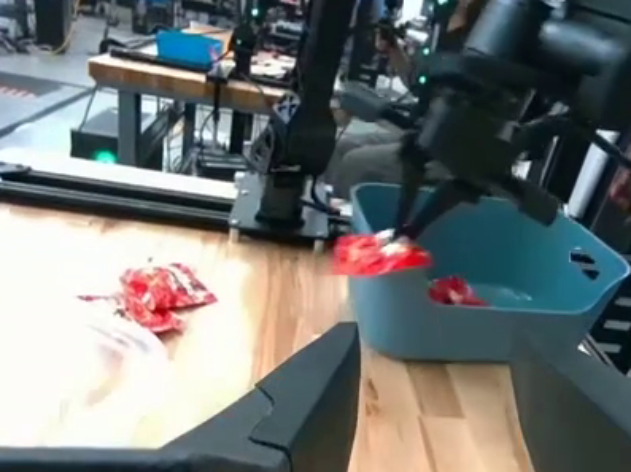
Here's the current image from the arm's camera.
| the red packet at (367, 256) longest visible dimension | 7.5 centimeters. |
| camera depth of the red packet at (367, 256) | 41.2 centimeters. |
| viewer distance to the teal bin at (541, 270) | 60.3 centimeters. |
